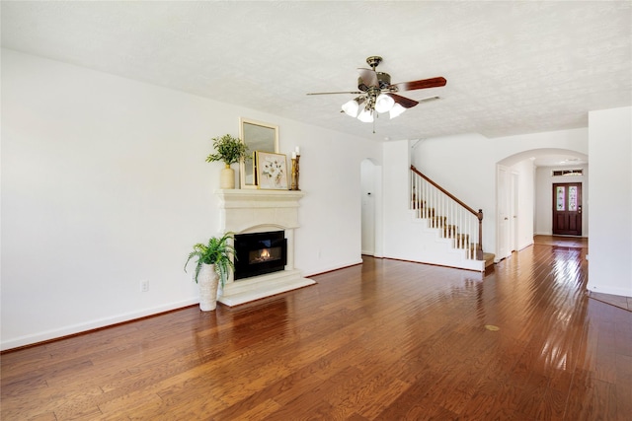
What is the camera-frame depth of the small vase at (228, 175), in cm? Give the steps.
Opposite edges: (227, 165), (227, 189)
True span parallel to the image plane ≈ 32.2 cm
Apparent span = 189 - 165 = 24 px
Focal length ≈ 320 px
Distance from the camera = focal length · true span / apparent span = 320 · 32.2 / 24 = 429.3 cm
